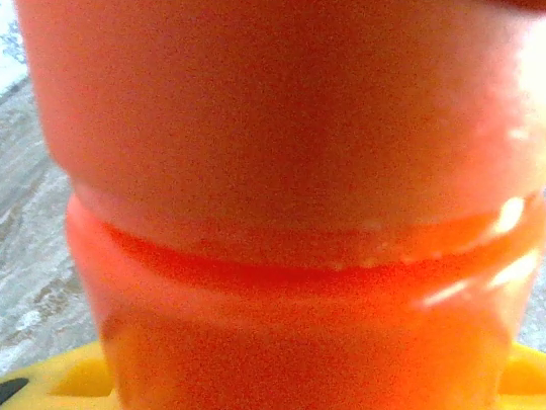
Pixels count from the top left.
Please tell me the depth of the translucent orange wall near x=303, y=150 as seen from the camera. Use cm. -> The translucent orange wall near x=303, y=150 sits about 4.0 centimeters away.
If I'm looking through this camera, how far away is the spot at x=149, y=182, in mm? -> Roughly 45 millimeters from the viewpoint.
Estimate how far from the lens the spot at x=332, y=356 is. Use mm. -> Around 45 millimeters.
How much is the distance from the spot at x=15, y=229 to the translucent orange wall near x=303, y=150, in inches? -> 15.1 inches
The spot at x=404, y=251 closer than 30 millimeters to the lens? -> no
